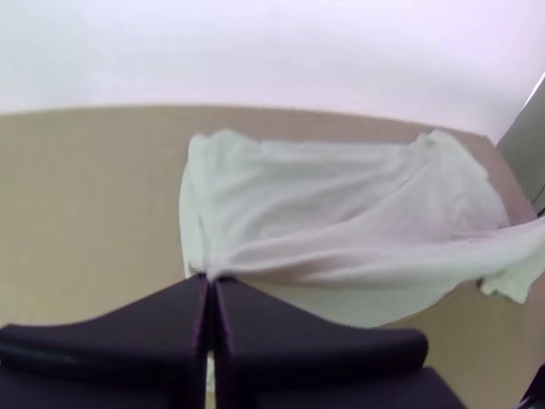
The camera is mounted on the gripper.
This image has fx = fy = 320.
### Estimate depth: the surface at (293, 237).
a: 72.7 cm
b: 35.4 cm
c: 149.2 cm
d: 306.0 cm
b

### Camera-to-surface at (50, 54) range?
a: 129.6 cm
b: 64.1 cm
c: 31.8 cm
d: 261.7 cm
c

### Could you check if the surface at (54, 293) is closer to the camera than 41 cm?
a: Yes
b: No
a

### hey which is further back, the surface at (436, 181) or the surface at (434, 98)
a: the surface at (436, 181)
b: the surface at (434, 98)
b

